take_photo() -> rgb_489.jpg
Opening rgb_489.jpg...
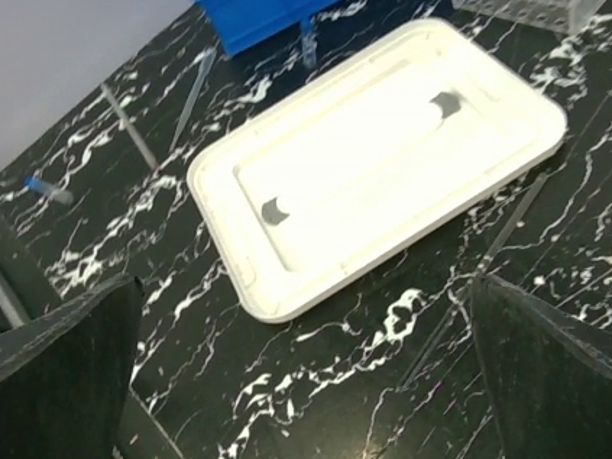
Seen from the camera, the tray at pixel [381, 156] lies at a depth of 50 centimetres.
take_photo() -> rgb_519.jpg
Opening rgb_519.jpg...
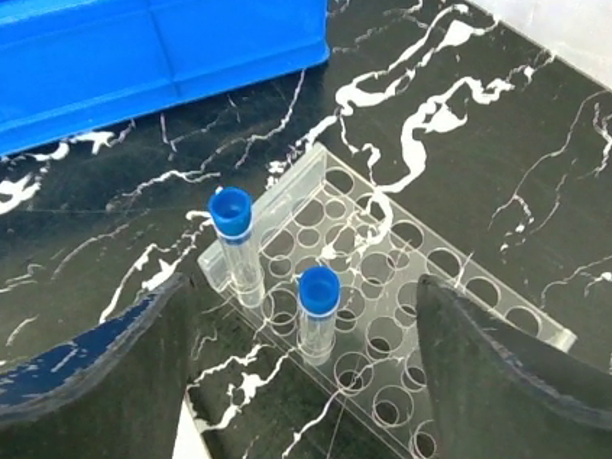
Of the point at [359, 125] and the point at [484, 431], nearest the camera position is the point at [484, 431].
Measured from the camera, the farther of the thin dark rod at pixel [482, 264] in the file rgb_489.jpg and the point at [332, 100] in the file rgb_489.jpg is the point at [332, 100] in the file rgb_489.jpg.
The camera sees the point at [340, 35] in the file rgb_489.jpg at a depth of 62 centimetres.
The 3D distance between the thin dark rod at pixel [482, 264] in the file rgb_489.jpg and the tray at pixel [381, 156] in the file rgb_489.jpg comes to 14 centimetres.
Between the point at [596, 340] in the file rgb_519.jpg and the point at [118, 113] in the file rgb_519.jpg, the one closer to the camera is the point at [596, 340] in the file rgb_519.jpg.
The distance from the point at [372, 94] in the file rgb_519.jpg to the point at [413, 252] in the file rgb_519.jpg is 9 centimetres.
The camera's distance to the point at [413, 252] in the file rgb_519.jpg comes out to 27 centimetres.
